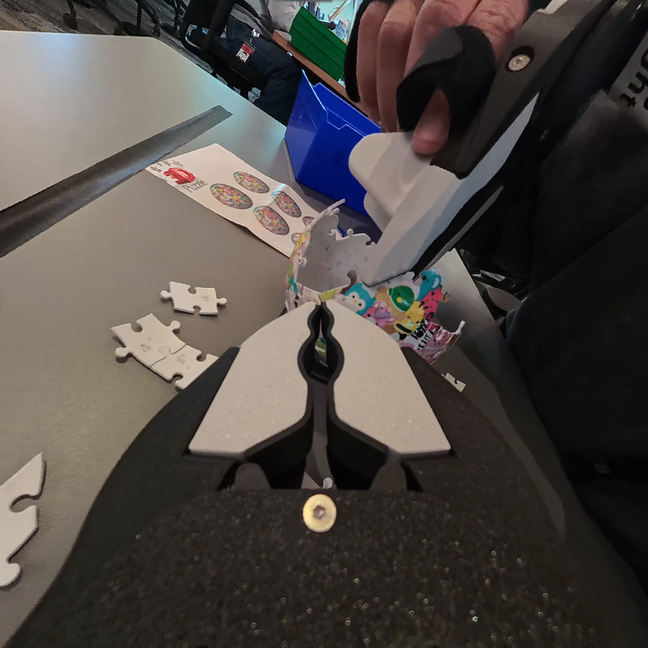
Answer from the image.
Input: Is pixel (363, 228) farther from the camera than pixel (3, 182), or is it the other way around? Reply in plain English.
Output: Pixel (363, 228) lies farther out.
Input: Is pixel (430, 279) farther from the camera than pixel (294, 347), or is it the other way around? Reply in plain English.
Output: Pixel (430, 279) lies farther out.
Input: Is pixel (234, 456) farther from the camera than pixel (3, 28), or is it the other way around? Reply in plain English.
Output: Pixel (3, 28) lies farther out.
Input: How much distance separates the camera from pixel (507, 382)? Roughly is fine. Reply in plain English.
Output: Its depth is about 0.39 meters.
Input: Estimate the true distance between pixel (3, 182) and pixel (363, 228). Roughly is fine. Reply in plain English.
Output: Close to 0.40 meters.
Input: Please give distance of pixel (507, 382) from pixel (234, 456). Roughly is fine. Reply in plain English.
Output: ~0.44 meters
